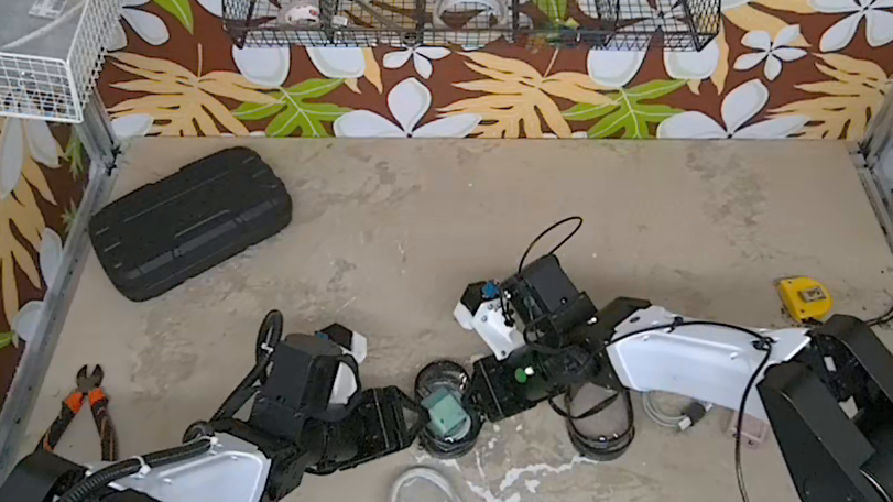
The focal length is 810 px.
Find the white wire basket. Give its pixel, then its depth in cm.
(20, 10), 87.1 cm
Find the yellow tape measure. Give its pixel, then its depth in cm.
(808, 299), 103.7 cm
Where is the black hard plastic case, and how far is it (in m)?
(149, 237), 1.044 m
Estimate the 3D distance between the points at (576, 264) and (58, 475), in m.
0.740
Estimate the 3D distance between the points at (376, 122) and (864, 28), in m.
0.708
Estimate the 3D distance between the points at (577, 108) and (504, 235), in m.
0.247
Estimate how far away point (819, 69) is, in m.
1.173
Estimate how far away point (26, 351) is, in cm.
106.5
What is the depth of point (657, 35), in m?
1.117
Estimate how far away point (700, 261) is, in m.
1.109
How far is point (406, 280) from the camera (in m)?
1.082
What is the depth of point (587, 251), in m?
1.107
